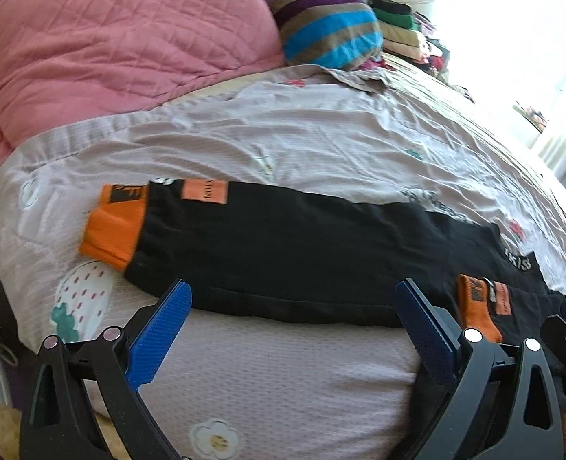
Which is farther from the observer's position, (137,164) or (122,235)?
(137,164)

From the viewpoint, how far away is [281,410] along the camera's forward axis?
0.134m

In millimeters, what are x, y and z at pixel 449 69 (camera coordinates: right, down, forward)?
(1730, -1647, 1778)

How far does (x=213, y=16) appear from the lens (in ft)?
1.143

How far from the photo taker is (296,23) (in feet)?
1.573

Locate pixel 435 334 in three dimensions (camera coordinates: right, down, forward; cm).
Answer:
(5.2, 3.7, 7.0)

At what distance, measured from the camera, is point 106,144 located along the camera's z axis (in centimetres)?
22.5

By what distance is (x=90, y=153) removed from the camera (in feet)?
0.711

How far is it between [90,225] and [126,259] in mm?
43

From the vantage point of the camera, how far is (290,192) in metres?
0.250

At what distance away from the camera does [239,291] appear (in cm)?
17.4

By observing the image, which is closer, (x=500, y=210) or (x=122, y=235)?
(x=122, y=235)

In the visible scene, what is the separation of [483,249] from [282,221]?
0.932ft

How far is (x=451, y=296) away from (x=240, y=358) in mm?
188

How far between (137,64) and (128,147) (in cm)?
16.6

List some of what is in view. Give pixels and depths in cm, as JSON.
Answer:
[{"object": "orange cuff", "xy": [108, 230], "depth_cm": 16.2}]

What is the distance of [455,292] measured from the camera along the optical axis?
20.9cm

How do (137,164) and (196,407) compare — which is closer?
(196,407)
